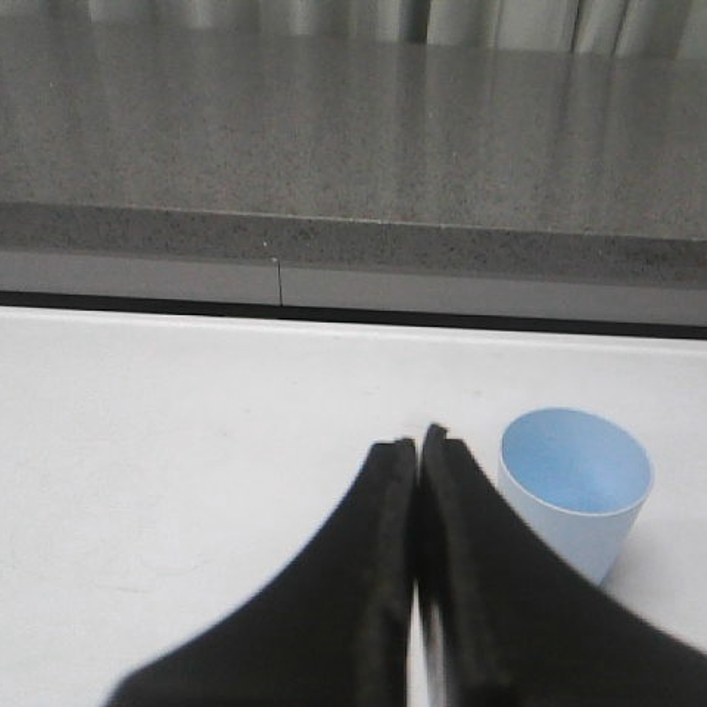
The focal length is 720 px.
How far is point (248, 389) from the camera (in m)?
0.51
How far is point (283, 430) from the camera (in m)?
0.48
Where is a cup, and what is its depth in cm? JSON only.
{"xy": [578, 477], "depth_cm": 40.5}
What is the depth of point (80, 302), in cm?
58.5
